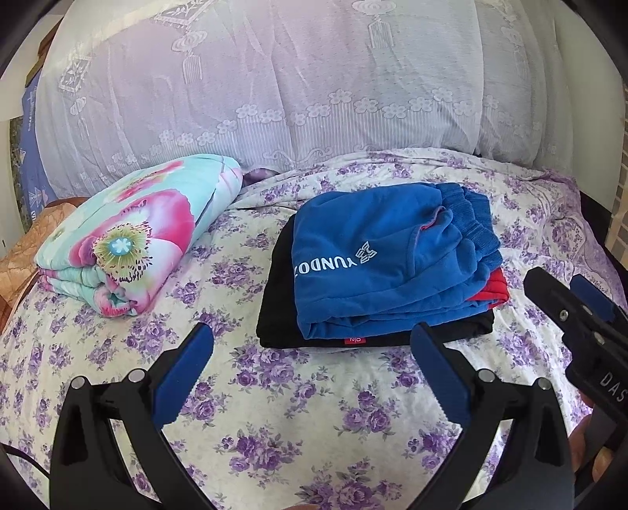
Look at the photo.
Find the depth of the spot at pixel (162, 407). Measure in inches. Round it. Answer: ~2 inches.
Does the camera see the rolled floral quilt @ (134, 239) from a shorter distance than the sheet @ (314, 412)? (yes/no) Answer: No.
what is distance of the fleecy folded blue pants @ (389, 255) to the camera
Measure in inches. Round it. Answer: ~8 inches.
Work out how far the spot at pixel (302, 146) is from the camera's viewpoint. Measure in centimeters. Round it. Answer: ~53 centimeters.
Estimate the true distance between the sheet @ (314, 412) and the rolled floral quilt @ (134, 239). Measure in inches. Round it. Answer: ~12 inches.
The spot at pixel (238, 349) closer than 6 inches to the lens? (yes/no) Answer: No.
